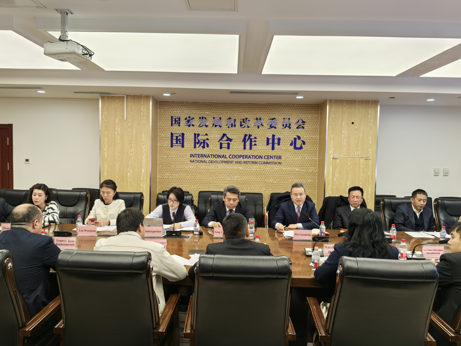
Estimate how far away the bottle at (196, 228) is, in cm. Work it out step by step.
Edges: (196, 218), (196, 236)
Real span ≈ 19.7 cm
Span in pixels = 236 - 218 = 18 px
Focal length ≈ 360 px
Depth = focal length × real span / span in pixels = 360 × 19.7 / 18 = 394.0 cm
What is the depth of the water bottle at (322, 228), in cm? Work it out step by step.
Edges: (322, 220), (322, 236)
Real span ≈ 16.3 cm
Span in pixels = 236 - 220 = 16 px
Depth = focal length × real span / span in pixels = 360 × 16.3 / 16 = 366.8 cm
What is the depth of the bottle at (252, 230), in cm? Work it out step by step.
Edges: (251, 218), (251, 239)
Real span ≈ 22.5 cm
Span in pixels = 239 - 218 = 21 px
Depth = focal length × real span / span in pixels = 360 × 22.5 / 21 = 385.7 cm
